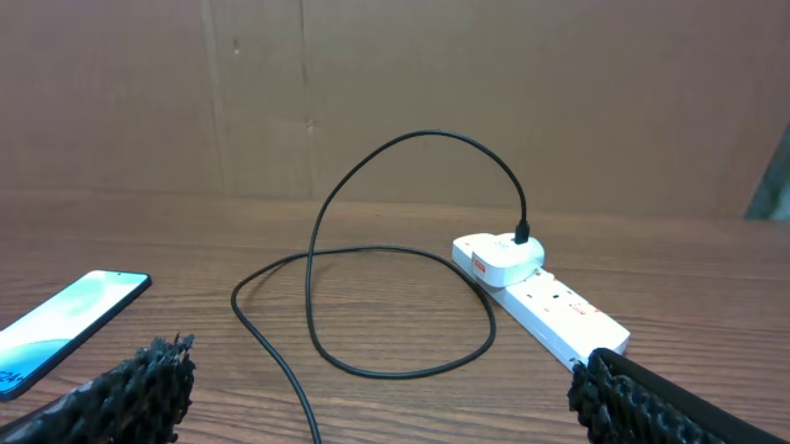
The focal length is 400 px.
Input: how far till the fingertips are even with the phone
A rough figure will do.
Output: ~19 cm
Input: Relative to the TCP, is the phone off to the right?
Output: Nope
